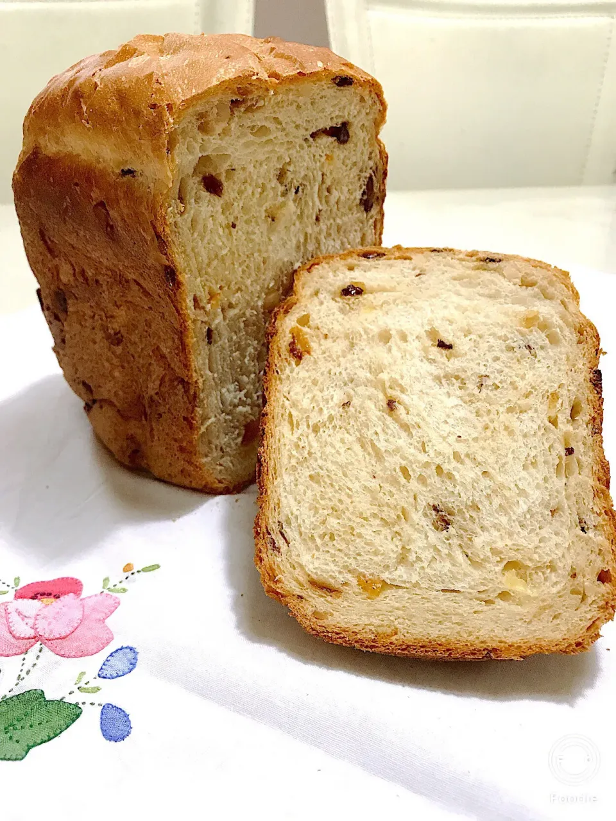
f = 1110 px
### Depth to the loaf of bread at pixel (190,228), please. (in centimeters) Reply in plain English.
The camera is separated from the loaf of bread at pixel (190,228) by 39.0cm.

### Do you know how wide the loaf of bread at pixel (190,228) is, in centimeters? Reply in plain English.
Measured across, the loaf of bread at pixel (190,228) comes to 13.6cm.

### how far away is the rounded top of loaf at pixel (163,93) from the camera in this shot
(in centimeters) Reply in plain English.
From the lens, the rounded top of loaf at pixel (163,93) is about 36.4cm away.

